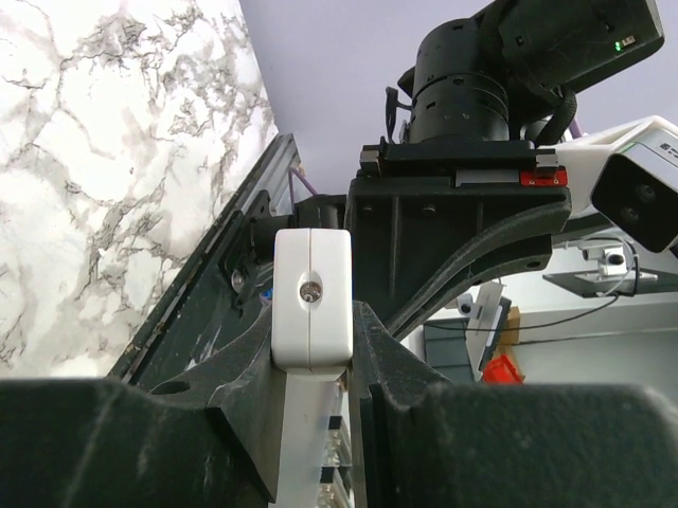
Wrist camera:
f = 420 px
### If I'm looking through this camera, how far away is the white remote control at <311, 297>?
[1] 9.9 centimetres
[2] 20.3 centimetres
[1] 9.9 centimetres

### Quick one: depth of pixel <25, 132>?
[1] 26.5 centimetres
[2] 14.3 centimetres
[1] 26.5 centimetres

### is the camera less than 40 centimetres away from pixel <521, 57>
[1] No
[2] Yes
[2] Yes

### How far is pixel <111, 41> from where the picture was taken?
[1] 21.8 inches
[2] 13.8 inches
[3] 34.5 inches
[2] 13.8 inches

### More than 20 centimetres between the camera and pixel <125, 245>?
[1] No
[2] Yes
[2] Yes

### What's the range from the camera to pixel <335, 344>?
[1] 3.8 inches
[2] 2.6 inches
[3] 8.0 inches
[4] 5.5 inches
[1] 3.8 inches

